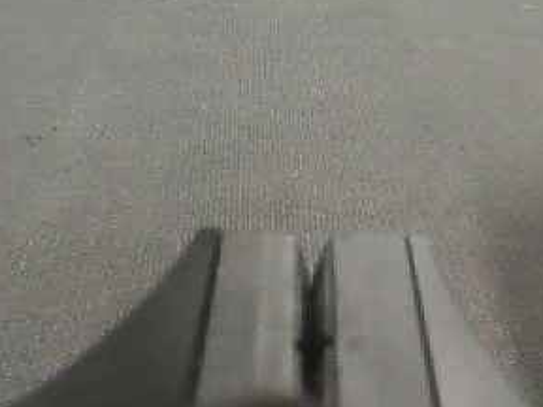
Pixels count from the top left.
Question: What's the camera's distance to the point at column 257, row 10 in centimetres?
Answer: 65.8

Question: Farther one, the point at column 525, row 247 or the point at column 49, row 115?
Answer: point at column 49, row 115

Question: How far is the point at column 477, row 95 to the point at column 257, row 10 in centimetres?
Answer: 19.3

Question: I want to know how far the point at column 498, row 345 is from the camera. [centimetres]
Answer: 34.3

